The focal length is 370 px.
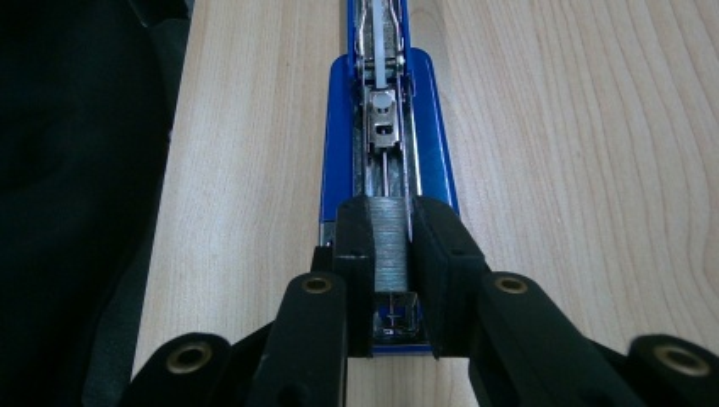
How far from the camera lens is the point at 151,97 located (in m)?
0.258

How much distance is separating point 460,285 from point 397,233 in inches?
1.14

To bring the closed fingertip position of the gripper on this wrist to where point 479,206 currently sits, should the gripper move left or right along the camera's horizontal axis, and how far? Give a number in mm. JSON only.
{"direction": "right", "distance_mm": 42}

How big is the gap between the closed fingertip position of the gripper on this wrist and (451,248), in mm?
38

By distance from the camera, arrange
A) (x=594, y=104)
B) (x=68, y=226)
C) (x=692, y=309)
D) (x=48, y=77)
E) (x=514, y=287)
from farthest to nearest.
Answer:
(x=48, y=77) → (x=68, y=226) → (x=594, y=104) → (x=692, y=309) → (x=514, y=287)

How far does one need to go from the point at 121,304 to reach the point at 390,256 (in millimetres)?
201

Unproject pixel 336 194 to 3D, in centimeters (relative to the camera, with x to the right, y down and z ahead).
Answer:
(-0.9, -0.4, 15.2)

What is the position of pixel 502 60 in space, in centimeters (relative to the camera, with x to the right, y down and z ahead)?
(7.0, -6.9, 17.8)

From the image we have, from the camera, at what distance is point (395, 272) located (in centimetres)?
9.4

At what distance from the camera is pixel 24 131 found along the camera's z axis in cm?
19.8

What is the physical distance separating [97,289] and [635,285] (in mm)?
263

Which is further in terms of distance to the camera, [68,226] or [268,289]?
[68,226]

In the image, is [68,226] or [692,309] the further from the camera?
[68,226]

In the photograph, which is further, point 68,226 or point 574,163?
point 68,226

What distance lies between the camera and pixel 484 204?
0.512ft

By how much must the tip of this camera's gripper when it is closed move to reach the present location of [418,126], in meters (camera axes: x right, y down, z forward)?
(0.016, -0.039, 0.043)

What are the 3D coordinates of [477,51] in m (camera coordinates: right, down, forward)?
(0.059, -0.075, 0.181)

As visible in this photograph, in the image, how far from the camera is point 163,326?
15.3 cm

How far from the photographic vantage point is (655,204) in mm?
149

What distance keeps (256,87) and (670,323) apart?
0.203 meters

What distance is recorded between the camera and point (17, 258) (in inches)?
6.94

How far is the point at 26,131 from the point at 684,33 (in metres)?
0.337

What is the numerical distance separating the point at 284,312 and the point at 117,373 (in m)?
0.210

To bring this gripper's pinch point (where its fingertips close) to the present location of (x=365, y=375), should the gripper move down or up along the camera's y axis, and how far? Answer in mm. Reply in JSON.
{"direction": "down", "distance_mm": 59}

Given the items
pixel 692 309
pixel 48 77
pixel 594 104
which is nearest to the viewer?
pixel 692 309

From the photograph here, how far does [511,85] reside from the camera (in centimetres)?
17.3

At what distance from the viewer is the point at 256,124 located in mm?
181
